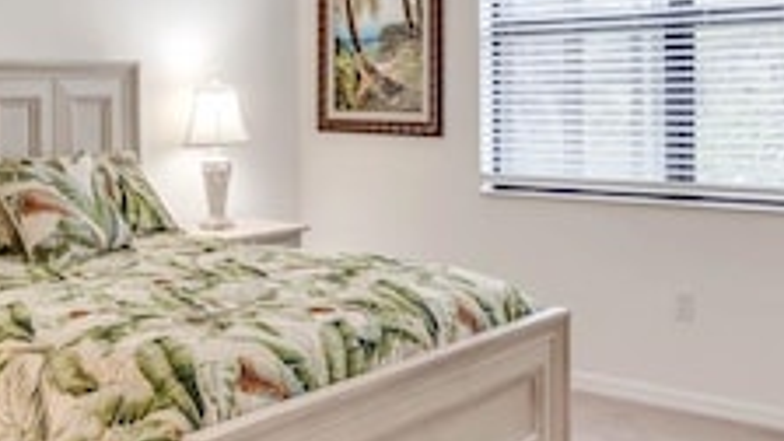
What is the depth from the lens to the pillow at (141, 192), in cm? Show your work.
Edges: (109, 155), (158, 233)
Actual size across the view ≈ 34.9 cm
Size in the image = sqrt((158 - 109)^2 + (233 - 155)^2) = 92 px
Focal length ≈ 1060 px
Distance = focal length * actual size / size in the image = 1060 * 34.9 / 92 = 402.1 cm
